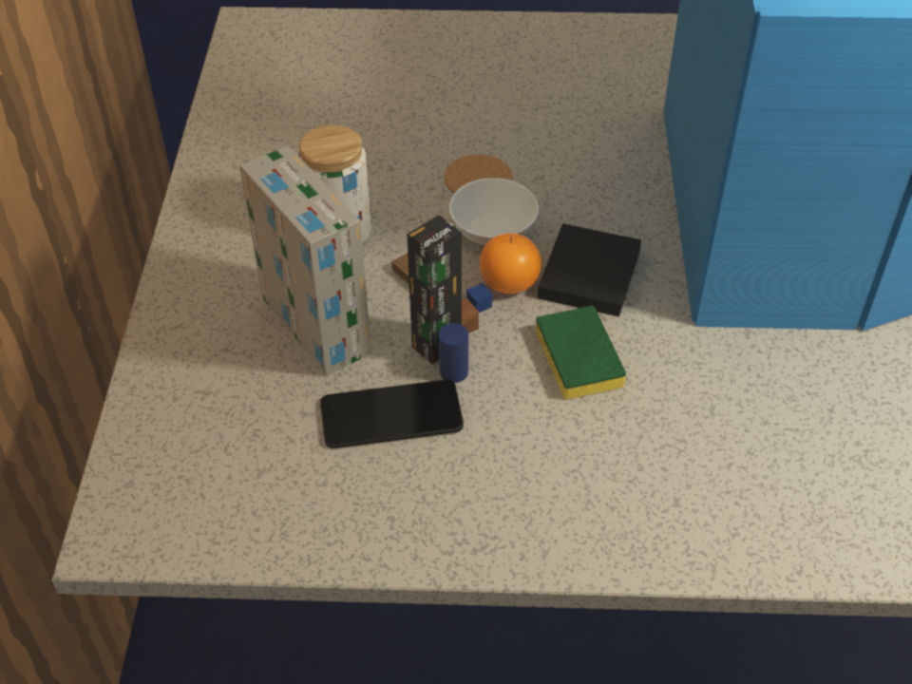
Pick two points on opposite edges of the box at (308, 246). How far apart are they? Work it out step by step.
Physical size ≈ 25.9 cm
Edges: (292, 150), (331, 373)
Size in the image = √((331 − 292)² + (373 − 150)²) = 226 px
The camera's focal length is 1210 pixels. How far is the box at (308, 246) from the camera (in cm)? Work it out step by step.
Depth = focal length × physical size / size in the image = 1210 × 25.9 / 226 = 138.7 cm
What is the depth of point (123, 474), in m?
1.322
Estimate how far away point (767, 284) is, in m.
1.411
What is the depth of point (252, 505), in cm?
129.4
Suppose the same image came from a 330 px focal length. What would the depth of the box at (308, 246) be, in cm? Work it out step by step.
Depth = focal length × physical size / size in the image = 330 × 25.9 / 226 = 37.8 cm
